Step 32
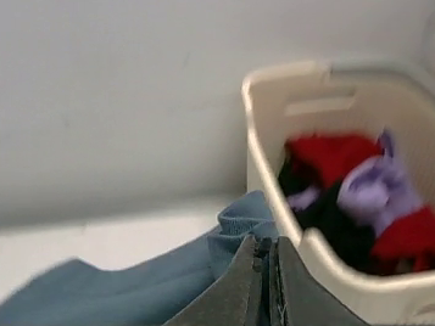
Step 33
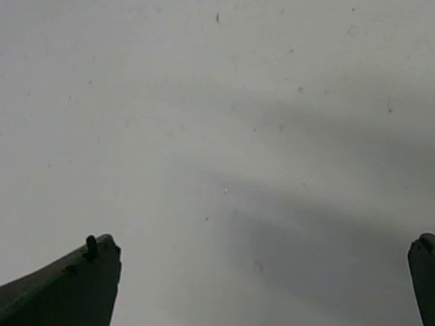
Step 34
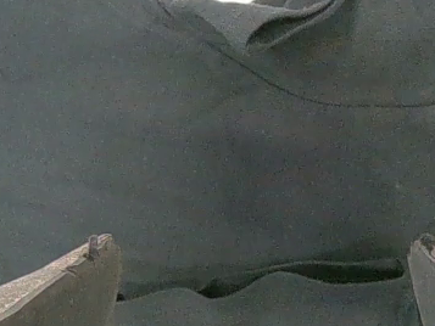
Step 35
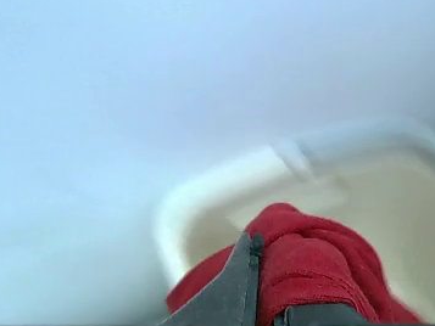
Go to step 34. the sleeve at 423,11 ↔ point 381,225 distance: 98 mm
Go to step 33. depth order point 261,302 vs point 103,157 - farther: point 103,157
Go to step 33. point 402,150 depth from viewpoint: 193 mm
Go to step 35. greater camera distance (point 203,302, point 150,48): point 150,48
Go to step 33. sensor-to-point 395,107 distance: 196 mm
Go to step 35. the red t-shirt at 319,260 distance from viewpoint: 111 mm
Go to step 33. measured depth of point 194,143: 258 mm
